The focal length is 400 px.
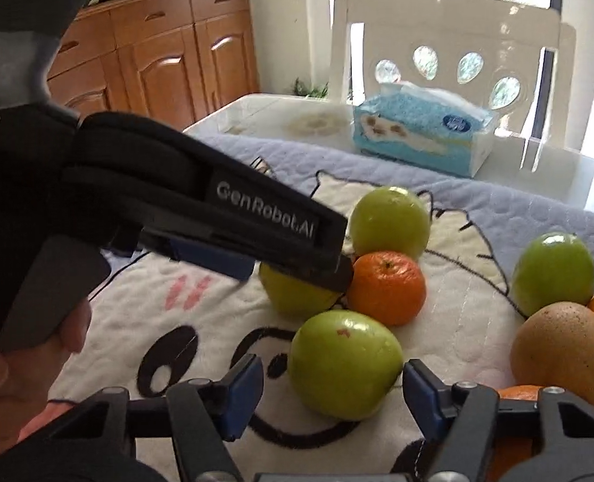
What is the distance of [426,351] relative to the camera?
0.599 ft

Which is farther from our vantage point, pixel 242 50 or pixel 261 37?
pixel 261 37

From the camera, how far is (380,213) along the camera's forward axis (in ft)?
0.72

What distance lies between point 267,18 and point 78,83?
3.443 ft

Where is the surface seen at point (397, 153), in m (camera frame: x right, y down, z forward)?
(0.099, -0.089, 0.384)

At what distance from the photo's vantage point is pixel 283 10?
167.7 centimetres

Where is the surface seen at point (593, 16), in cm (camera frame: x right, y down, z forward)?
(111.7, -91.6, 104.2)

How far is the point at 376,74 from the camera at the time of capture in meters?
0.56

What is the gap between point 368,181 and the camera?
0.30m

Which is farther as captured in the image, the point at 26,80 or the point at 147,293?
the point at 147,293

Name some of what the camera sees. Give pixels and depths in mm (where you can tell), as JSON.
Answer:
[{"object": "green apple", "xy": [344, 364], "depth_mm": 140}, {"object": "large orange", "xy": [514, 396]}, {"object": "wooden cabinet", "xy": [158, 48], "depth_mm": 1246}, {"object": "yellow-green apple", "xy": [296, 292]}]

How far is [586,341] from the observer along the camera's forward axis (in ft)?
0.41

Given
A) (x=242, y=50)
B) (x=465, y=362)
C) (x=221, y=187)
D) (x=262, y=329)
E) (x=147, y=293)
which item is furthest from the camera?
(x=242, y=50)

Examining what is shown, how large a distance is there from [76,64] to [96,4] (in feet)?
0.68

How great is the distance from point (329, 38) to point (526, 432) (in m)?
1.93

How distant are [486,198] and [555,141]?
316 mm

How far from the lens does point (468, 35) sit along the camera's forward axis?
1.559ft

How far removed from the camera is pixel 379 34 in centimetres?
53.2
